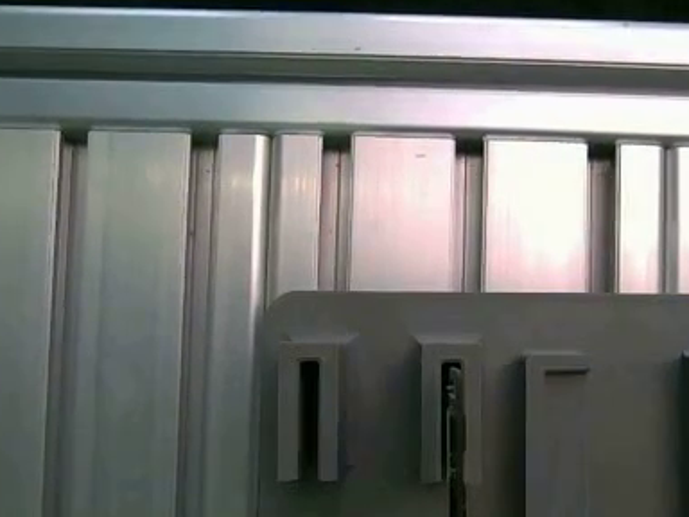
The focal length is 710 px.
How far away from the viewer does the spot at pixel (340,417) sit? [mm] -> 181mm
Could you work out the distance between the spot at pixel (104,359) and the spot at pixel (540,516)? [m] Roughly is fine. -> 0.13m
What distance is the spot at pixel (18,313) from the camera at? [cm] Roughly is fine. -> 21cm
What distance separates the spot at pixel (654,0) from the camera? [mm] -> 1027mm
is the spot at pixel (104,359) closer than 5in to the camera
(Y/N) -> N
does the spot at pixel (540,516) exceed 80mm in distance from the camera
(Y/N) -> Y
